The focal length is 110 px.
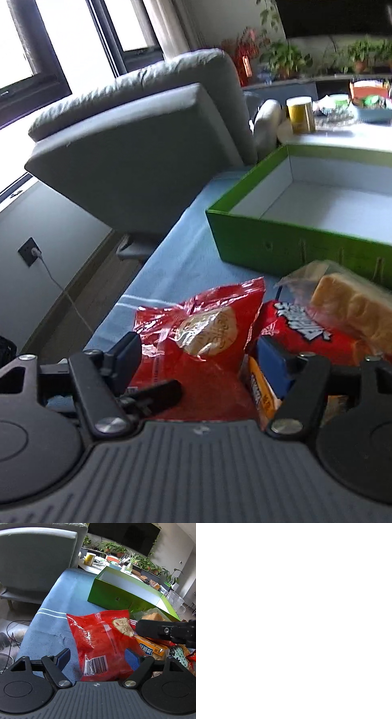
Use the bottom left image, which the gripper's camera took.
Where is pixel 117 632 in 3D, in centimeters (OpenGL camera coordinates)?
(2.4, -1.5, -14.1)

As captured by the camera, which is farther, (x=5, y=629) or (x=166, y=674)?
(x=5, y=629)

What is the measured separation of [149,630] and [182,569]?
4120mm

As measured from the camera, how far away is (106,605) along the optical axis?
0.297 m

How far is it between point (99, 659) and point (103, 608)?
189mm

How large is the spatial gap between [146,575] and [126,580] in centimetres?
247.1

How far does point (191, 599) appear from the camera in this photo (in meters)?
3.206

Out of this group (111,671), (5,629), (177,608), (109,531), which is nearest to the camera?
(111,671)

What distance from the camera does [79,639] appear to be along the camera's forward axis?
5.54 inches

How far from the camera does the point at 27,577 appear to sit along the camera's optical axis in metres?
0.540

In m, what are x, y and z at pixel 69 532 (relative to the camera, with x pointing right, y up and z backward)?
(-0.113, 0.367, -0.349)

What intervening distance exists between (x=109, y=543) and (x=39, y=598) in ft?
6.692

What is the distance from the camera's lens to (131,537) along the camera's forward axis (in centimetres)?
194.5

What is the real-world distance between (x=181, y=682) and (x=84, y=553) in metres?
2.424

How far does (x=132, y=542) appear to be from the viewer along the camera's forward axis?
2.038 meters

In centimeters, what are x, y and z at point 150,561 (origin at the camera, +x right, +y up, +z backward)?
(132.1, 150.3, -234.9)

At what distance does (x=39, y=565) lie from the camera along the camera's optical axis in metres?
0.469

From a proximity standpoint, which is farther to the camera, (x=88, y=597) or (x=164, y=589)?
(x=164, y=589)

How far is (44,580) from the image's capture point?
1.909 ft

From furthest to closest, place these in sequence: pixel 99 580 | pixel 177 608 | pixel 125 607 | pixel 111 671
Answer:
pixel 177 608
pixel 125 607
pixel 99 580
pixel 111 671

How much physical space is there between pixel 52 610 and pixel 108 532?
8.151 feet

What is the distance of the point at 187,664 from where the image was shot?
0.190 metres

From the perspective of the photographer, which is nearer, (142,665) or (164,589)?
(142,665)
